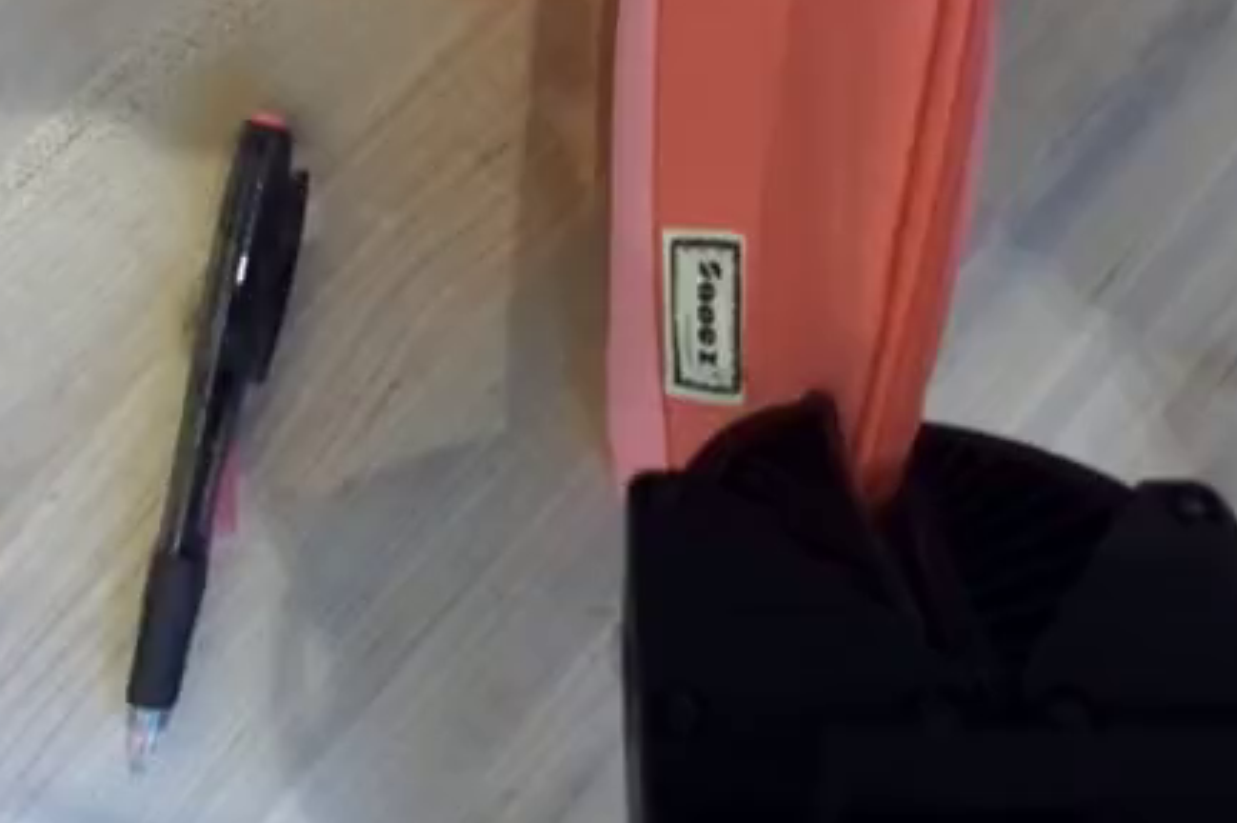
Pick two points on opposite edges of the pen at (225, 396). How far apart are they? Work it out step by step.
Actual size ≈ 14.2 cm
Edge pixels: (155, 747), (281, 117)
Apparent size = √((281 - 155)² + (747 - 117)²) = 642 px
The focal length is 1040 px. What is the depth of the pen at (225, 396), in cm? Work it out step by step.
Distance from the camera = focal length · actual size / apparent size = 1040 · 14.2 / 642 = 23.0 cm
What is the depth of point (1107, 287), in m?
0.317
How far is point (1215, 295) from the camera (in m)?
0.334
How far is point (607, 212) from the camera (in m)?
0.254
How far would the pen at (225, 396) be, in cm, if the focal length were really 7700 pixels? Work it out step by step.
Distance from the camera = focal length · actual size / apparent size = 7700 · 14.2 / 642 = 170.3 cm
